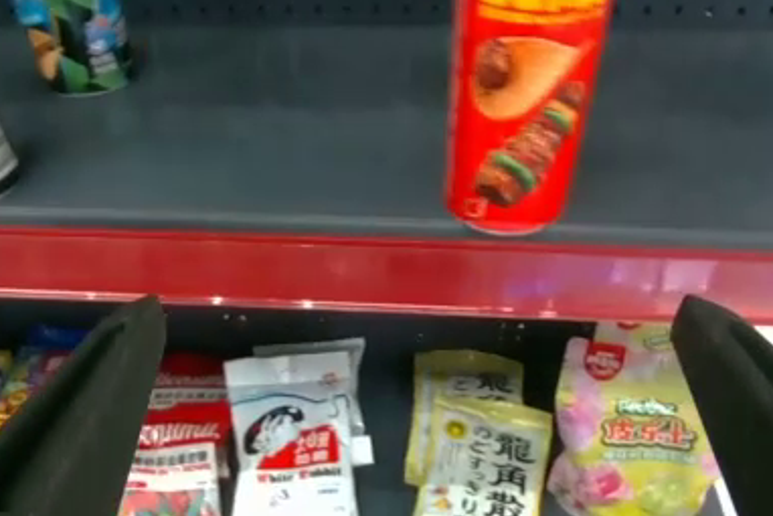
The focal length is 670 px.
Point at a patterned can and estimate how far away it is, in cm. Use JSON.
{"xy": [63, 29], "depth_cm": 44.3}
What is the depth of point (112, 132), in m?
0.440
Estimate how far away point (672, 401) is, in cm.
58.4
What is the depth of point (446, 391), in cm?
77.0
